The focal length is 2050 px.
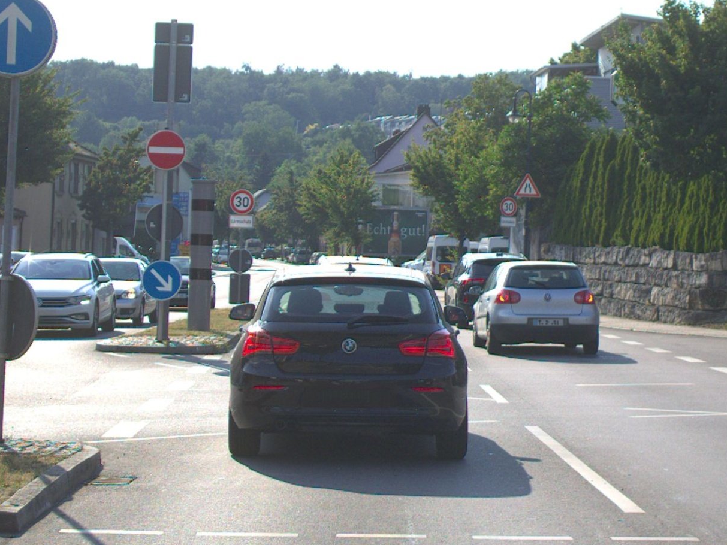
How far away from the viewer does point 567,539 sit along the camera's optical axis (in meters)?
10.9

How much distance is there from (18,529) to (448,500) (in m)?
2.88

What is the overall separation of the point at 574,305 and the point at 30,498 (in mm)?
20440

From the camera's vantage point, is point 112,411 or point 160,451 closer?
point 160,451

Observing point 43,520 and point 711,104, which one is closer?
point 43,520

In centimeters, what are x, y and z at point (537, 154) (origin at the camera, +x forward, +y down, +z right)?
(6610, -377, 559)

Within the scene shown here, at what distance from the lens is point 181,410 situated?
63.7 ft

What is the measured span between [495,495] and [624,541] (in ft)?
7.08

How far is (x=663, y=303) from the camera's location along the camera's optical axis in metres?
51.1

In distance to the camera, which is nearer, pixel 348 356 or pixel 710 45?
pixel 348 356

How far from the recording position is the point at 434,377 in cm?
1425

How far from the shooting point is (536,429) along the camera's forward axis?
18.0 m

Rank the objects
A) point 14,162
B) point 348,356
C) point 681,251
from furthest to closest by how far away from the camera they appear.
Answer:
1. point 14,162
2. point 681,251
3. point 348,356

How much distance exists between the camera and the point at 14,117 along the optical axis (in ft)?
239

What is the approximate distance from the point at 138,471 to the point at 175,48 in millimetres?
18572

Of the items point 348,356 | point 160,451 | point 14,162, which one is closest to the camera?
point 348,356

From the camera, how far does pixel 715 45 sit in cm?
4355

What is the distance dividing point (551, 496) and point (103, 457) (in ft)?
9.96

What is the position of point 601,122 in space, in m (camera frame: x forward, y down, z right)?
(67.35, -4.90, 7.81)

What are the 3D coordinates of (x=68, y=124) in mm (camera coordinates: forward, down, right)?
(74779, -5370, -10753)

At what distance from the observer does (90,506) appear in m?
12.0

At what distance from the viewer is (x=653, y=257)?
5413 cm

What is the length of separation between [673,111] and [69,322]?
15.1m
